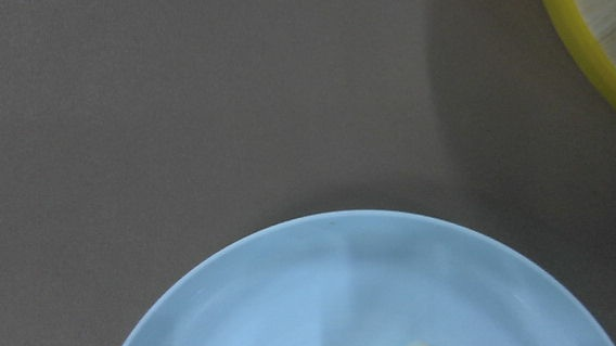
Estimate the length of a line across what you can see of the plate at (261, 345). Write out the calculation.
Actual span ~ 14.5 cm
Opposite edges: (137, 326), (599, 326)
Apparent span = 599 - 137 = 462 px
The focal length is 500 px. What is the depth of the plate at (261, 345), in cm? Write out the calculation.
Distance from the camera = focal length * actual span / apparent span = 500 * 14.5 / 462 = 15.7 cm
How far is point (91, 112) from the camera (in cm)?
18.4
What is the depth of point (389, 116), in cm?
18.4
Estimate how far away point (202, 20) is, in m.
0.187
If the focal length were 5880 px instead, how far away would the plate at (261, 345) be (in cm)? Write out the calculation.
Distance from the camera = focal length * actual span / apparent span = 5880 * 14.5 / 462 = 184.5 cm
